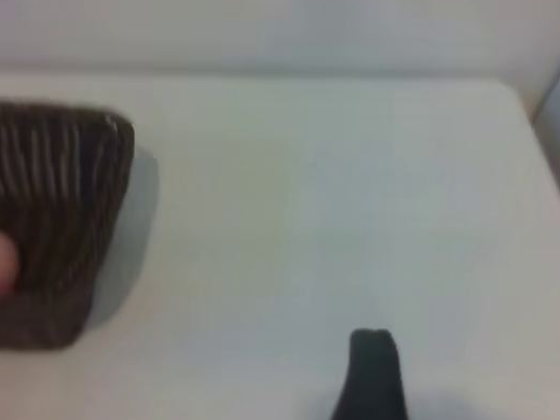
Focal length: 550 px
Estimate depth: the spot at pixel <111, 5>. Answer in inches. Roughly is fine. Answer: Roughly 28 in from the viewpoint.
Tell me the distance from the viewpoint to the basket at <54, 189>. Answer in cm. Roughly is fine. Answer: Around 61 cm.
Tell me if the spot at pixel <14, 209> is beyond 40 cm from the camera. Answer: Yes.
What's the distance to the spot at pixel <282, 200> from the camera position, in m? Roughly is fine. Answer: That's 0.67 m.
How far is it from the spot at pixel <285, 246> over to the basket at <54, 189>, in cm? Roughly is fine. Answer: roughly 26 cm
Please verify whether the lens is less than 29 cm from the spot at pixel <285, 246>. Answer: No.
